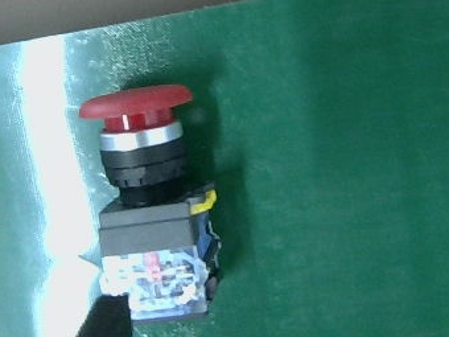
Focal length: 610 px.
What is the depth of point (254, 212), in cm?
23.3
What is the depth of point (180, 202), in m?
0.214
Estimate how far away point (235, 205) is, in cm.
23.4
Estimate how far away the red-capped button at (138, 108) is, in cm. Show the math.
Actual size ≈ 3.8 cm
Opposite edges: (81, 117), (186, 102)
Size in the image = sqrt((186 - 81)^2 + (117 - 102)^2) = 106 px
Depth = focal length * actual size / size in the image = 610 * 3.8 / 106 = 21.9 cm
